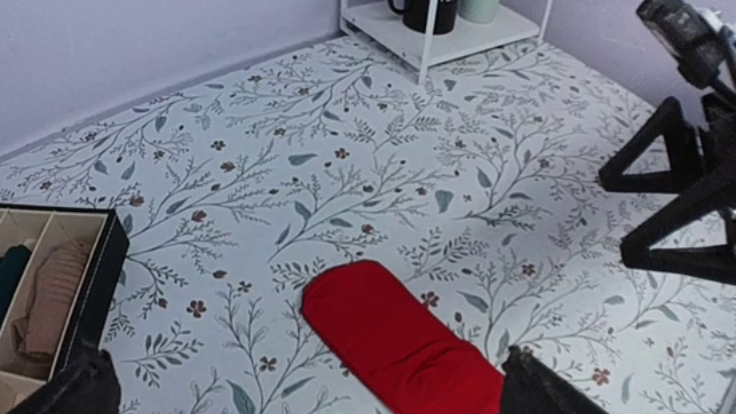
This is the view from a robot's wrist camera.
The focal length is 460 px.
Describe the move, relative to the hand, that would put the fingertips at the red fabric @ (434,379). Reply in plain English.
To land the fingertips on the red fabric @ (434,379), translate the gripper 9.7 centimeters to the right, 19.8 centimeters down and 14.0 centimeters forward.
